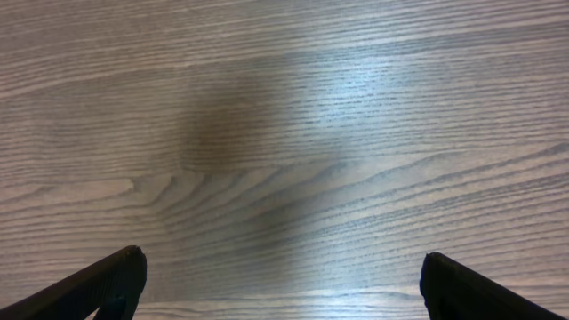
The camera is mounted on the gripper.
Does the camera see the point at (89, 276) at a greater distance than the point at (217, 29)?

no

Say the depth of the point at (507, 276). Measure in mm. Use a full sentence.

The depth of the point at (507, 276) is 257 millimetres.

I'm checking: the point at (62, 203) further than 400 millimetres from the camera?

no

I'd like the distance from the camera to the point at (437, 146). Measure in mm. Use a full sentence.

The point at (437, 146) lies at roughly 238 millimetres from the camera.

What's the camera's distance to the point at (497, 164)? Measure in mm. Use a full sentence.

The distance from the camera to the point at (497, 164) is 239 millimetres.

Distance of the point at (464, 178) from the lens? Measure in mm. Use a full sentence.

In camera coordinates, the point at (464, 178) has a depth of 242 millimetres.

Estimate how far the point at (507, 276) lies from the point at (437, 146) in the physical scene. Measure in mm. Use a full sentence.

The distance from the point at (437, 146) to the point at (507, 276) is 138 millimetres.

